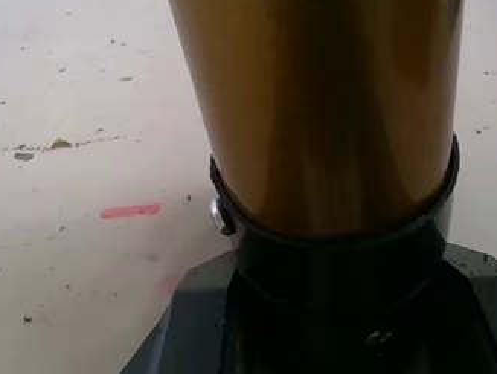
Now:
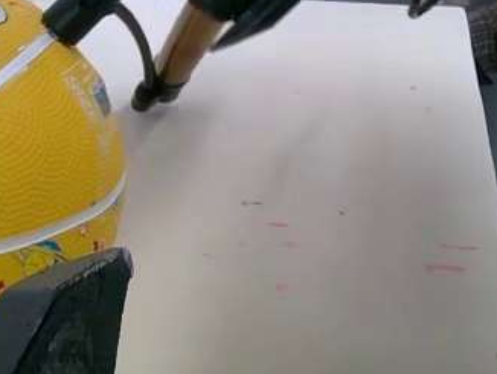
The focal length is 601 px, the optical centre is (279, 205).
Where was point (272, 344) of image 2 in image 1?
out of view
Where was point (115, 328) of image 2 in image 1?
on the gripper
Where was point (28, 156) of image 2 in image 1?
out of view
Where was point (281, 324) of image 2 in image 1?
out of view
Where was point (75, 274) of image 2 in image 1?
on the gripper
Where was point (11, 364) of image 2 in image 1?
on the gripper
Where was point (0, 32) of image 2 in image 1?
out of view
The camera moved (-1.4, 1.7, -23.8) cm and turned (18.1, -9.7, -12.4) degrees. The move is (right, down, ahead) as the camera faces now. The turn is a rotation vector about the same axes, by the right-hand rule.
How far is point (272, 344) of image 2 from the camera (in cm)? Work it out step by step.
In image 1: out of view, so can't triangulate
Estimated depth ≈ 28.6 cm
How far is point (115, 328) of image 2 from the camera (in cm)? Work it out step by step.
In image 1: it moves with the camera, so can't triangulate
Estimated depth ≈ 9.4 cm
